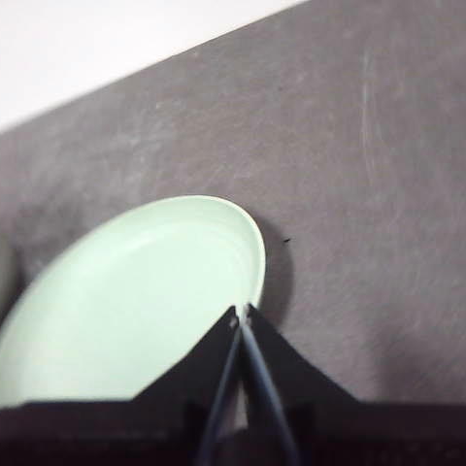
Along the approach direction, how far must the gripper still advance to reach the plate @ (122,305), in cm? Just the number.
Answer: 15.7
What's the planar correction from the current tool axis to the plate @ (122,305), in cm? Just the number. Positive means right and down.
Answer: -8.4, 8.9
